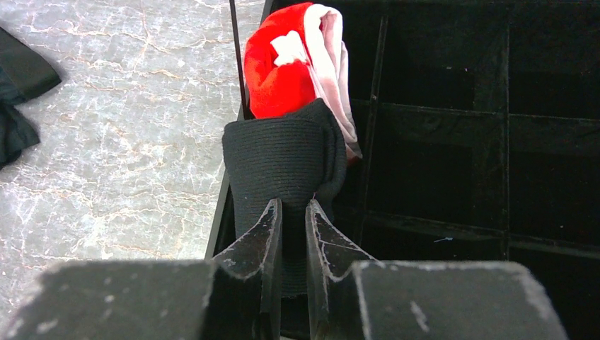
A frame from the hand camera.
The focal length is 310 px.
I'd like the distance from the camera to the surface at column 98, row 68. [cm] Format: JSON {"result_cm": 34}
Tell me how far into the scene the surface at column 306, row 165 sits, measured from the camera. [cm] Format: JSON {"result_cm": 14}
Give the depth of the surface at column 579, row 15 relative to the camera. [cm] Format: JSON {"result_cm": 20}
Estimate how far from the lens the surface at column 387, row 208 is. [cm] Format: JSON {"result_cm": 24}
As seen in the photo, which lies farther from the camera: the surface at column 403, row 100 or the surface at column 266, row 146? Format: JSON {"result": "surface at column 403, row 100"}
In this picture, how far from the camera is the surface at column 574, row 123 in cm? Format: JSON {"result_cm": 19}
